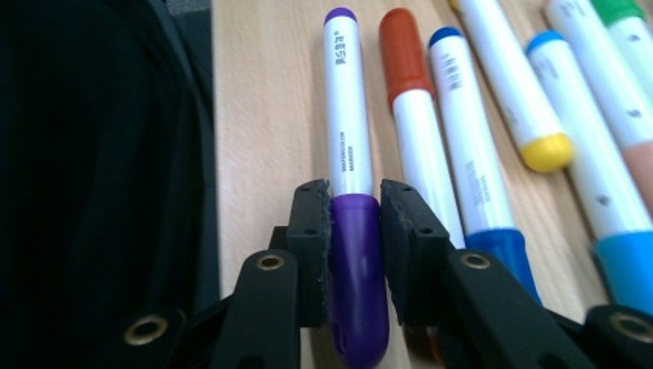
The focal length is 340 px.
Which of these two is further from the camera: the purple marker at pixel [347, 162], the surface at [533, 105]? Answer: the surface at [533, 105]
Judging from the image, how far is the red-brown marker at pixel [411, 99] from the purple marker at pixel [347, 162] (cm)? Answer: ~4.9 cm
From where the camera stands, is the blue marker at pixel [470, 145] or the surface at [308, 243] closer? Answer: the surface at [308, 243]
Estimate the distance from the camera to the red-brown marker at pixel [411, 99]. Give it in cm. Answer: ~12.4 cm
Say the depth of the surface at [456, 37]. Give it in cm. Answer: ~13.9 cm
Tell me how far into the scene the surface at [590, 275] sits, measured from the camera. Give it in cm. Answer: ~10.8 cm
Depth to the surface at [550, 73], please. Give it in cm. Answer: ~13.5 cm
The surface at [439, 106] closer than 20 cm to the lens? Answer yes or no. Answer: yes
